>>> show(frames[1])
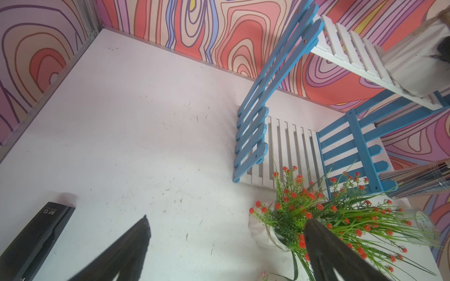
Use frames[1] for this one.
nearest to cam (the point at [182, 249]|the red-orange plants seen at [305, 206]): The red-orange plants seen at [305, 206].
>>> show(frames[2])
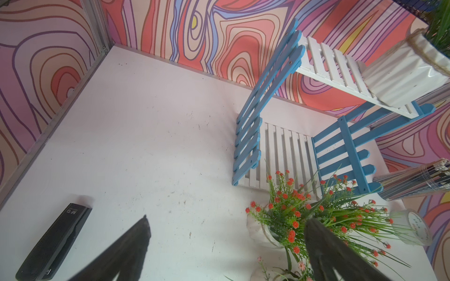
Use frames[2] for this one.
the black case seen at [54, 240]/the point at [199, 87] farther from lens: The point at [199, 87].
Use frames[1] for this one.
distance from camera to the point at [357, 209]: 274 mm.
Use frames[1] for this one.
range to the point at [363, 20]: 450 mm.
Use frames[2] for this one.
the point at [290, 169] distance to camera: 488 mm.
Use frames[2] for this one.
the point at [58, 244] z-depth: 247 mm.
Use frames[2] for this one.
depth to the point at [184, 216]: 349 mm.
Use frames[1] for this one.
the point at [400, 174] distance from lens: 515 mm.
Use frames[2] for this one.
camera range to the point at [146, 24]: 483 mm.
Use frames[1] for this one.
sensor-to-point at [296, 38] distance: 243 mm.
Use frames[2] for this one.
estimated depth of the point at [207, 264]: 324 mm.
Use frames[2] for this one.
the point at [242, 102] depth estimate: 565 mm.
